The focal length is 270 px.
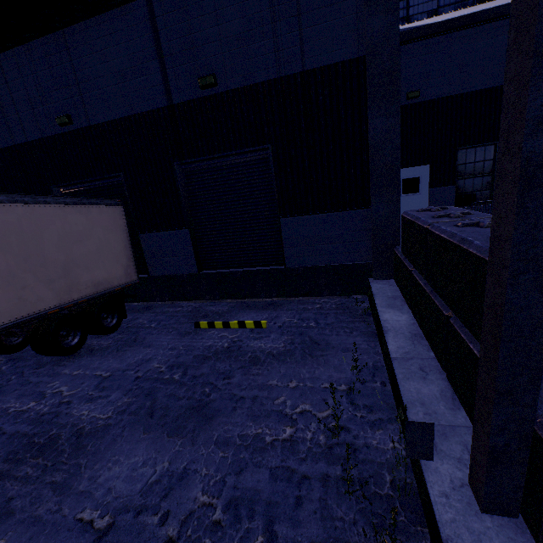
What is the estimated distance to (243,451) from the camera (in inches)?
141

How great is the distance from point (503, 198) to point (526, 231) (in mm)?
235

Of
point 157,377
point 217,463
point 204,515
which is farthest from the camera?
point 157,377

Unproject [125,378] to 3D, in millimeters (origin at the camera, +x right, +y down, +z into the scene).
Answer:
(-3042, 2244, 5676)

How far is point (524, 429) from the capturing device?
1.92 metres

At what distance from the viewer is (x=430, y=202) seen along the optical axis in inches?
479

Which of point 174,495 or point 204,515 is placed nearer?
point 204,515

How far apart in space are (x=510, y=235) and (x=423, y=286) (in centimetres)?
314

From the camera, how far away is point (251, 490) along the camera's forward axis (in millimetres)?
3066

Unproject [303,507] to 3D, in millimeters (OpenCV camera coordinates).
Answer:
(332, 2463, 2830)

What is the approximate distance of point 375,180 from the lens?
6.87 metres

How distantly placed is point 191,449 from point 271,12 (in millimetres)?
9134

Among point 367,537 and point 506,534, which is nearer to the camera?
point 506,534

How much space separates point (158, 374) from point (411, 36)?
9084mm

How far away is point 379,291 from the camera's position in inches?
269

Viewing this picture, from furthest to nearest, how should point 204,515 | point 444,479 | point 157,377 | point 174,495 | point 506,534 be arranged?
point 157,377, point 174,495, point 204,515, point 444,479, point 506,534

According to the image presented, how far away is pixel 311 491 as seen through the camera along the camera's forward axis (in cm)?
298

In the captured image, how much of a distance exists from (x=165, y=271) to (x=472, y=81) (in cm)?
1372

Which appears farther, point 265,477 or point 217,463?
point 217,463

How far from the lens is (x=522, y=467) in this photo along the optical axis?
2.02 meters

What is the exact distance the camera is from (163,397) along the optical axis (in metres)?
4.91

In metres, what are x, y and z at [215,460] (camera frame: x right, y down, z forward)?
(-0.72, 2.44, 3.51)

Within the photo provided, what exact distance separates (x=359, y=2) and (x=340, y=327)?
745cm
